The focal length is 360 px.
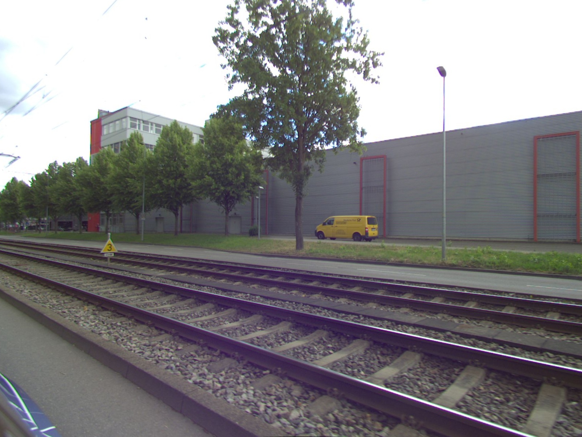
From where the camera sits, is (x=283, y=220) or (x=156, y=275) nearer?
(x=156, y=275)

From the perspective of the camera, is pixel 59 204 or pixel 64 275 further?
pixel 59 204

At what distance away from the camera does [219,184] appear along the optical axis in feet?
119

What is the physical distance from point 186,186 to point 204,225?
10.3 m

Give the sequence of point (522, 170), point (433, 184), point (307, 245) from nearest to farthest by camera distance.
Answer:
1. point (307, 245)
2. point (522, 170)
3. point (433, 184)

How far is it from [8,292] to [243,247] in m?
19.2

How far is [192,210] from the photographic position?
52848 mm

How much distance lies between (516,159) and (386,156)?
35.3 feet

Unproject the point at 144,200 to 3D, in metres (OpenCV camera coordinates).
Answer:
(-16.78, -2.05, 42.34)

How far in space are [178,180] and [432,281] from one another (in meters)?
36.5

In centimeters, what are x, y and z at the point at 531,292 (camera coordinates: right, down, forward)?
(578, 173, 848)

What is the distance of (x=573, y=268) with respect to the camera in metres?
12.1

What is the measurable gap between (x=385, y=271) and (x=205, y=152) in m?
28.0

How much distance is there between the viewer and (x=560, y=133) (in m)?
25.2

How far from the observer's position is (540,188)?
2583cm

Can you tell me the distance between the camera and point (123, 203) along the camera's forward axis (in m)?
47.9

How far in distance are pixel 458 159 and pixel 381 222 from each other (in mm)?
8420

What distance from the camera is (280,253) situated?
2216cm

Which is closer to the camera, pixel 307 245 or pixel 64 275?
pixel 64 275

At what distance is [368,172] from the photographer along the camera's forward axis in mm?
35042

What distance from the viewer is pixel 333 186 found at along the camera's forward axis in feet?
123

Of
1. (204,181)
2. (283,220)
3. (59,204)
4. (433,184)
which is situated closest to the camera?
(433,184)

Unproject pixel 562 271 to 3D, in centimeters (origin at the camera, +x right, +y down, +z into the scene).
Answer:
(941, 179, 1219)
